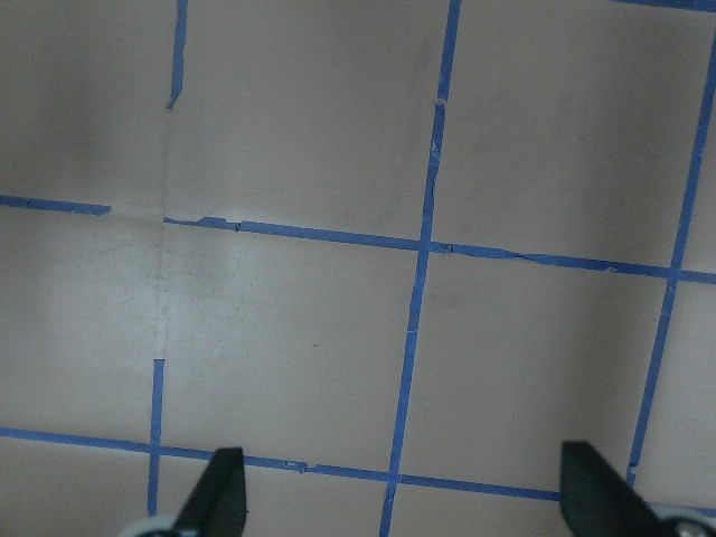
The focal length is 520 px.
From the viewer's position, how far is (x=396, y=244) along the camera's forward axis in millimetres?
496

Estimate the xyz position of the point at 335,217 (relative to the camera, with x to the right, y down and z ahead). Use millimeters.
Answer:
(-24, -48, 494)

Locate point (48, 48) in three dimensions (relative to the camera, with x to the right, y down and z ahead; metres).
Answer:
(-0.288, -0.203, 0.478)

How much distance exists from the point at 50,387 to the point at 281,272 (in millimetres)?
267

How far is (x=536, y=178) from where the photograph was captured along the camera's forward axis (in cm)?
48.3

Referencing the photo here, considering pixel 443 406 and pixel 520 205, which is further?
pixel 443 406

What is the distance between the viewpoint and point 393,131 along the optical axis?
480 millimetres

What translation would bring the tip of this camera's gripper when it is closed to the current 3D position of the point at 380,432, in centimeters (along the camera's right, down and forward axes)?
(0.9, 10.7, 36.4)

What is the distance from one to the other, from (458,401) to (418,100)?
29.2cm

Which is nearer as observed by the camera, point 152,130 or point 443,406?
point 152,130

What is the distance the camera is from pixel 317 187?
0.49m

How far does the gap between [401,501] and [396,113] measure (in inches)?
15.24

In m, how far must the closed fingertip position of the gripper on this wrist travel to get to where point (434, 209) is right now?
0.35

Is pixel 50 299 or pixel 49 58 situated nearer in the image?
pixel 49 58

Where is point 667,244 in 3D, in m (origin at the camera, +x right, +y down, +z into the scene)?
(0.289, -0.023, 0.488)

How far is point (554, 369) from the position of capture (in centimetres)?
51.0

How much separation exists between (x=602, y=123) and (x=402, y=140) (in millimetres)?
183

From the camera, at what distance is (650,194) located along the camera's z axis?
18.96 inches

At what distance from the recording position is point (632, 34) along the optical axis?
0.46 meters

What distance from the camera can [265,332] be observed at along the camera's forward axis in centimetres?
51.3

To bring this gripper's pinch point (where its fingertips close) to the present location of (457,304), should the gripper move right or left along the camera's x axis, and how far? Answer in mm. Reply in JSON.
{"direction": "right", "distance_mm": 82}

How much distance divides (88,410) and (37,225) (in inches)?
7.55

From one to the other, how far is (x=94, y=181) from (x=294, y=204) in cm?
19.2

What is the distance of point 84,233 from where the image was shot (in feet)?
1.65

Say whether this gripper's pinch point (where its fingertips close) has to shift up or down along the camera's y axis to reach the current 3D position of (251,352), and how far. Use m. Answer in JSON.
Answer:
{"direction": "down", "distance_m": 0.026}
